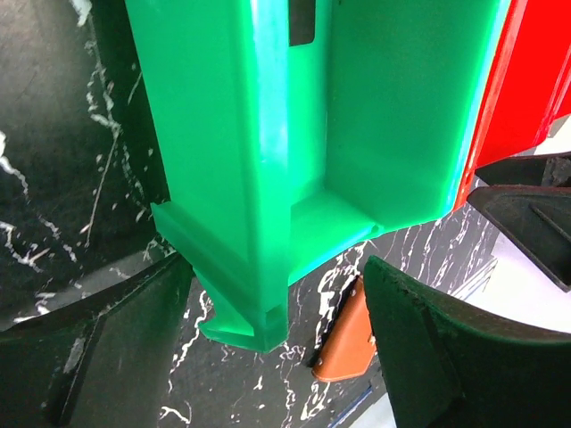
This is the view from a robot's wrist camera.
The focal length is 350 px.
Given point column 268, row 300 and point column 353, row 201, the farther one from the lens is point column 353, row 201.
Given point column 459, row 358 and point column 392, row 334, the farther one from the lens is point column 392, row 334.
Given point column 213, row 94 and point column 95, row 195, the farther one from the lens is point column 95, row 195.
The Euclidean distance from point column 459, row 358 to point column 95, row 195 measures 129 millimeters.
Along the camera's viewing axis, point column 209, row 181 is 101 millimeters out.
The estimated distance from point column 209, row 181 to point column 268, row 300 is 38 millimeters.
